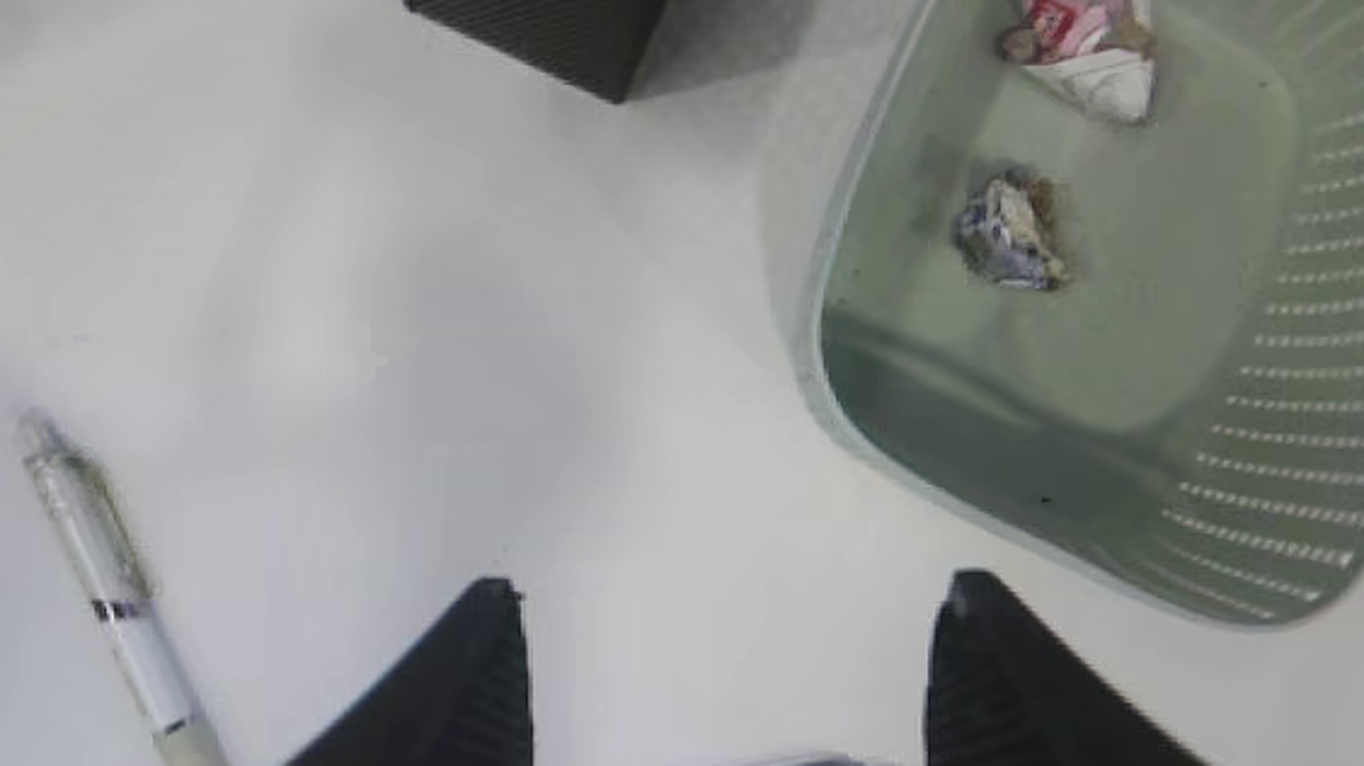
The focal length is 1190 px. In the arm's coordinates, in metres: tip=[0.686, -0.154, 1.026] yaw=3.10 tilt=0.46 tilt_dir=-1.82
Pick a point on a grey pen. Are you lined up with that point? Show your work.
Grey pen: at (71, 483)
Going straight down, the gripper lands at: (631, 459)
Offset right in the image: about -0.153 m
Offset up in the image: about -0.003 m
Image right, in the arm's axes = (cos(yaw), sin(yaw)) = (cos(3.10), sin(3.10)) = (-0.999, 0.042)
Image up, in the arm's axes = (-sin(yaw), cos(yaw)) = (-0.042, -0.999)
Move = offset right * image right + offset up * image up = -0.153 * (-0.999, 0.042) + (-0.003) * (-0.042, -0.999) = (0.153, -0.003) m
New position = tip + move = (0.686, -0.154) + (0.153, -0.003) = (0.839, -0.157) m
Length of the move = sqrt(0.153^2 + (-0.003)^2) = 0.153 m
Lined up (within 0.02 m)? 0.153 >= 0.02, so no
